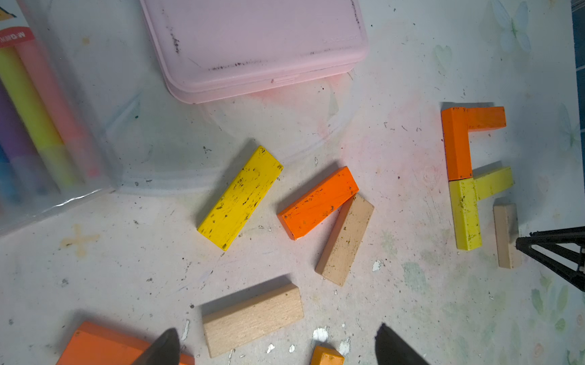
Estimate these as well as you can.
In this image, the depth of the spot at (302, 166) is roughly 23.6 centimetres.
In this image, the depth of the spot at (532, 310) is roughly 39.0 centimetres.
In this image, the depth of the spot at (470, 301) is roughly 32.7 centimetres.
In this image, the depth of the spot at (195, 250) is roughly 18.7 centimetres.
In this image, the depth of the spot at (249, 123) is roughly 21.7 centimetres.
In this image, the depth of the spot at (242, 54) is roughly 19.0 centimetres.
